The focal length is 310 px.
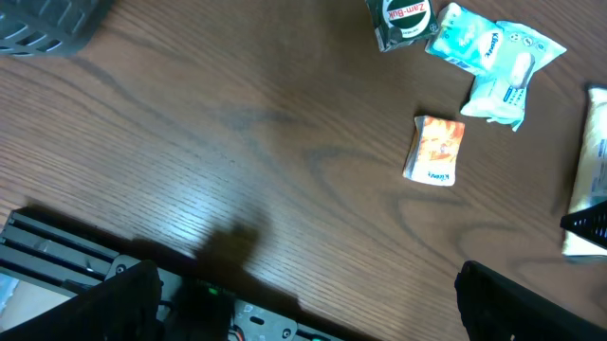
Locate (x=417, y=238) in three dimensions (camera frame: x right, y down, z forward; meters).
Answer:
(0.137, 0.082, 0.375)

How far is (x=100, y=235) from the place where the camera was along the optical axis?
321 mm

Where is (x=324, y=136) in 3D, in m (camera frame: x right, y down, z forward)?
(0.021, -0.039, 0.349)

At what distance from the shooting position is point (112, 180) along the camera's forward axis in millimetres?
319

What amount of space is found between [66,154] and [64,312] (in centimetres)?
31.9

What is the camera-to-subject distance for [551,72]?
0.387 meters

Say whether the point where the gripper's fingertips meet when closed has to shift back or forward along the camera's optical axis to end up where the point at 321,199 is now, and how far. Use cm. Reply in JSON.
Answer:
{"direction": "forward", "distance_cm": 25.8}

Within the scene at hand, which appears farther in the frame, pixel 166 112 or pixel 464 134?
pixel 464 134

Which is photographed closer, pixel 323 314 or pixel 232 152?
pixel 232 152

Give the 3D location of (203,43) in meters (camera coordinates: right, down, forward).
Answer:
(-0.108, -0.135, 0.322)

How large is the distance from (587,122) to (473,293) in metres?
0.451

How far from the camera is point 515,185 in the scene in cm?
39.0

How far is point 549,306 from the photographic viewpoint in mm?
65

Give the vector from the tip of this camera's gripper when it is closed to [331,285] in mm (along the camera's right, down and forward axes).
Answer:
(31, 101, 268)

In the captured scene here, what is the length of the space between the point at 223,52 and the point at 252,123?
0.265 ft

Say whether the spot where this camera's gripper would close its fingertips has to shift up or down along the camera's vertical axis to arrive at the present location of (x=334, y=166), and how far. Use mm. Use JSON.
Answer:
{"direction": "up", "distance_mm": 39}

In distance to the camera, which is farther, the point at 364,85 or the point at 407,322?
the point at 407,322

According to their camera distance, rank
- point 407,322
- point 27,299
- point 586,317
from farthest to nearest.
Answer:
point 586,317 > point 407,322 > point 27,299

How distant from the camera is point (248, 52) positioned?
33.0 centimetres

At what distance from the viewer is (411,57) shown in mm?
358

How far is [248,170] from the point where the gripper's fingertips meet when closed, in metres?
0.254

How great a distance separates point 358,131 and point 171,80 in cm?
21.0

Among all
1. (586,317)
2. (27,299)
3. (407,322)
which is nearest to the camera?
(27,299)

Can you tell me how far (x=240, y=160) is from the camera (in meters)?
0.337

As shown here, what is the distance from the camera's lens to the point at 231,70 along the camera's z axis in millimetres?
329

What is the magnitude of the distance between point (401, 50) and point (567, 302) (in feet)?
1.333

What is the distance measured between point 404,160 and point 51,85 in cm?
38.3
